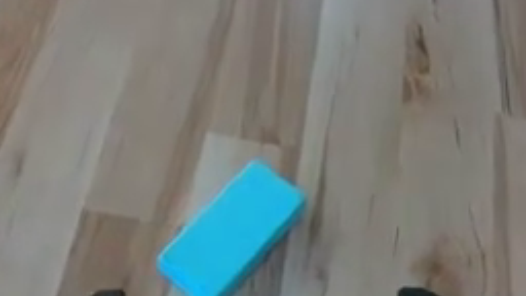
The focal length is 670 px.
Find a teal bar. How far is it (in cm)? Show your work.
Position in the image: (231, 235)
Edge pixels: (179, 291), (281, 178)
Apparent size = sqrt((281 - 179)**2 + (291 - 178)**2) = 152 px
Physical size ~ 6.3 cm
Distance from the camera = focal length * physical size / apparent size = 670 * 6.3 / 152 = 27.8 cm
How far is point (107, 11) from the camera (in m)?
0.333
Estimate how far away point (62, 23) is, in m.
0.328
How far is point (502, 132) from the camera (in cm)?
31.3
